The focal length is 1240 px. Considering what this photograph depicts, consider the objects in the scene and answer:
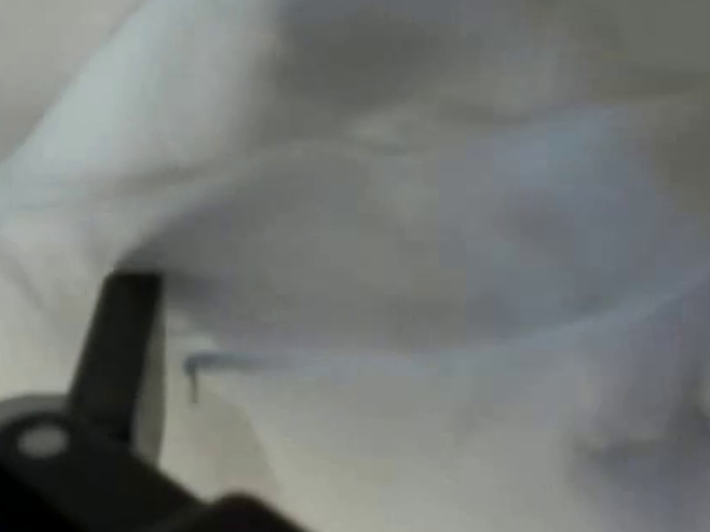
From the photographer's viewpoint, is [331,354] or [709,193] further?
[331,354]

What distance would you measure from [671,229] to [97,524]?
72 mm

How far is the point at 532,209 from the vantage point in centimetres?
14.1

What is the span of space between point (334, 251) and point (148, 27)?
0.04 meters

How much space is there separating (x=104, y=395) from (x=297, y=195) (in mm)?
34

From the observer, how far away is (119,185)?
152 mm

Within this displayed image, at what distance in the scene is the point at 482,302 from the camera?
14.9 cm

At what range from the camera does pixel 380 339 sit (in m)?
0.16

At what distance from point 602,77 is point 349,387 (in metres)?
0.05

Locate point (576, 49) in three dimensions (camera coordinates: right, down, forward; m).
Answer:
(0.023, -0.022, 0.129)

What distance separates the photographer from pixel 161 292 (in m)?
0.16

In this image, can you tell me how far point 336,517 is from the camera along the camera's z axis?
18.7cm

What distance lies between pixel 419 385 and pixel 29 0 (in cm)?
6.7

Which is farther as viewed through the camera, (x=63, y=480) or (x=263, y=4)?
(x=263, y=4)

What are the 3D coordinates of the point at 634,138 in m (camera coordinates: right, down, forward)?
(0.030, -0.014, 0.135)

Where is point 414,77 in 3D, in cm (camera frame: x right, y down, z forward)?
(0.6, -2.1, 13.5)

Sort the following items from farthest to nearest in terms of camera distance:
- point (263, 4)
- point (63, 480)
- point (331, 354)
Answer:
point (331, 354), point (263, 4), point (63, 480)

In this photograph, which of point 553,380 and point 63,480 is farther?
point 553,380

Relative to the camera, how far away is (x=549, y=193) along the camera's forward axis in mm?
139

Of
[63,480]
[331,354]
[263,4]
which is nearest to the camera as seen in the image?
[63,480]

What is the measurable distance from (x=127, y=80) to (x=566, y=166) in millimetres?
51

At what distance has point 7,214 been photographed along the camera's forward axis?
0.16 meters

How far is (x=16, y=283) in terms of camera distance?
0.17 m
